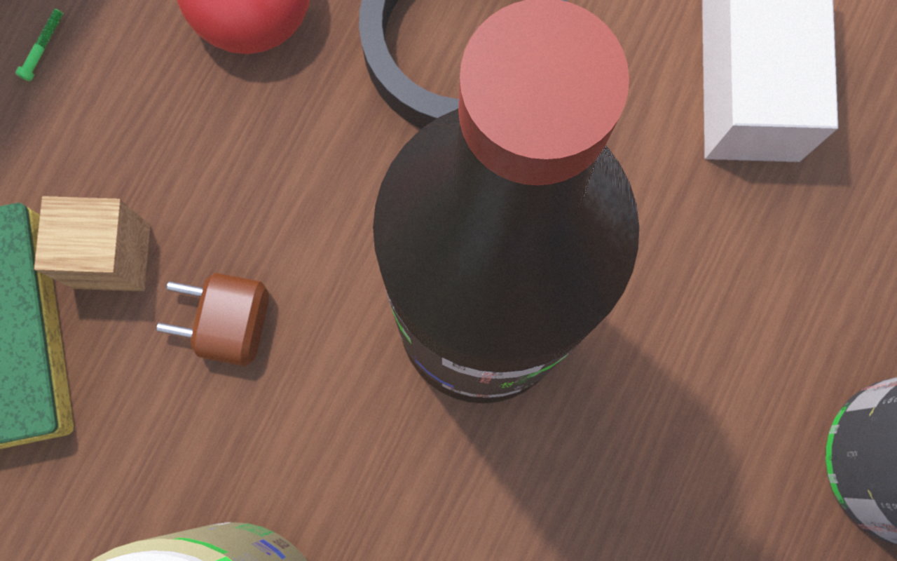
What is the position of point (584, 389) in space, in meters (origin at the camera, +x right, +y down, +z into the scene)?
(0.062, 0.049, 0.476)

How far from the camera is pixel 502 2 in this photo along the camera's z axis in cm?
51.0

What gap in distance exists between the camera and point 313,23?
1.665ft

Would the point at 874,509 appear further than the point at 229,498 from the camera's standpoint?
No

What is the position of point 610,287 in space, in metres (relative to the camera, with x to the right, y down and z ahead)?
(0.044, 0.002, 0.286)

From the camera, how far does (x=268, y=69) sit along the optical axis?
19.81 inches

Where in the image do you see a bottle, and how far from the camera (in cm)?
(511, 207), 21.9 cm

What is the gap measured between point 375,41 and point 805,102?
0.628ft

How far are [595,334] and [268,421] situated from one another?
15.4 centimetres

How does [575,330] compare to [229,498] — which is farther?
[229,498]

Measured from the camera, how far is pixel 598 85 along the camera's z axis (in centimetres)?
18.5

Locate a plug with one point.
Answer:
(224, 318)

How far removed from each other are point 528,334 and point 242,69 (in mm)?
278

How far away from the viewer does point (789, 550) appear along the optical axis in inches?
18.27

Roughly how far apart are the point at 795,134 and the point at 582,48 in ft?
0.98

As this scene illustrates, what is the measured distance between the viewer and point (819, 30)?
1.490ft

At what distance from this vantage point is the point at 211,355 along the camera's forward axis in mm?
458

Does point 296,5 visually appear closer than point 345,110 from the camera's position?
Yes

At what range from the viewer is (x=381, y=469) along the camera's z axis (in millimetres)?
470
